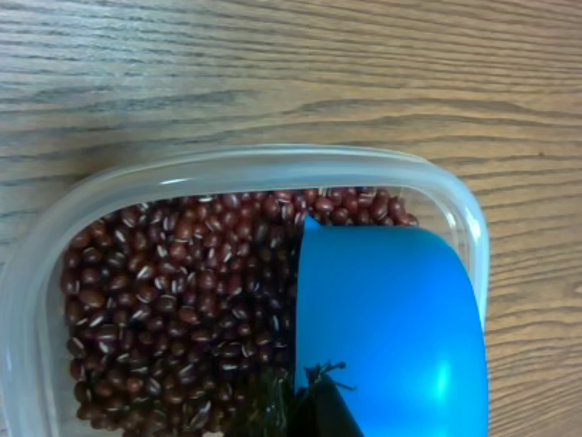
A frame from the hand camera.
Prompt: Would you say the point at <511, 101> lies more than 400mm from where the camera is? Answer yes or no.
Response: No

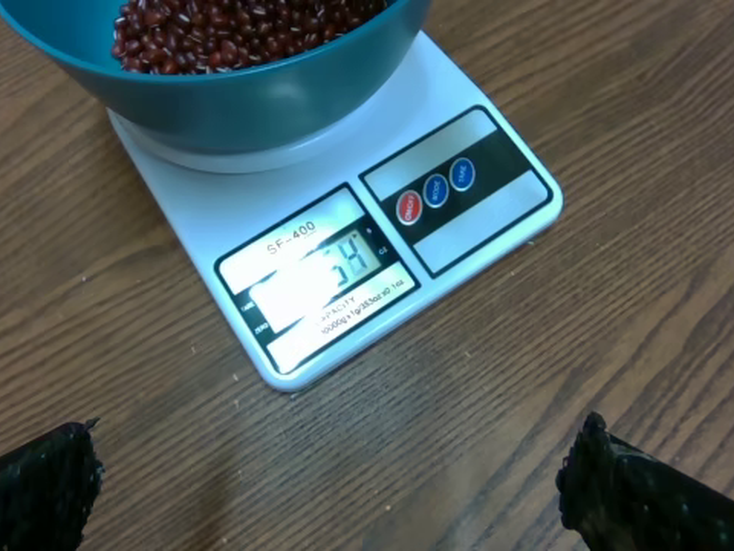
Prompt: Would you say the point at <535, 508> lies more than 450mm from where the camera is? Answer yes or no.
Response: No

